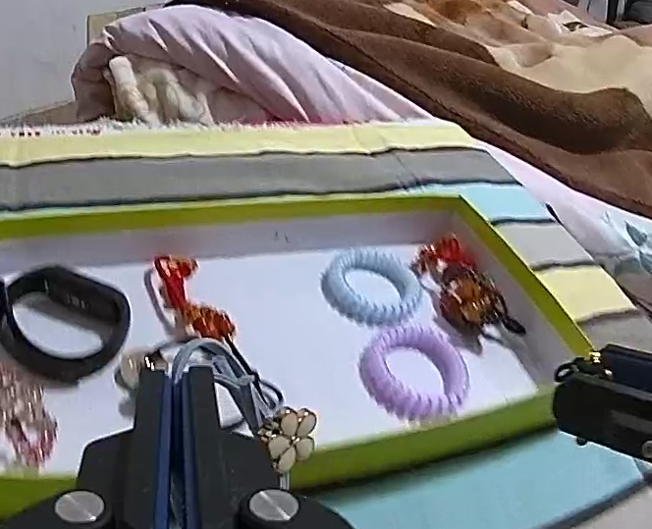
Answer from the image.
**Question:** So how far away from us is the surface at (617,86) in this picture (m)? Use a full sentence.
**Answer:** The estimated depth of the surface at (617,86) from the camera is 0.741 metres.

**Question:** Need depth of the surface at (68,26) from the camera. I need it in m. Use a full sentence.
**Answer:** The distance from the camera to the surface at (68,26) is 1.244 metres.

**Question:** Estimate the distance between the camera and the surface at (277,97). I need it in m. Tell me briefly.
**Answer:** The depth of the surface at (277,97) is 0.621 metres.

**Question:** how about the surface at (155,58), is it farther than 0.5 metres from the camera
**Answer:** yep

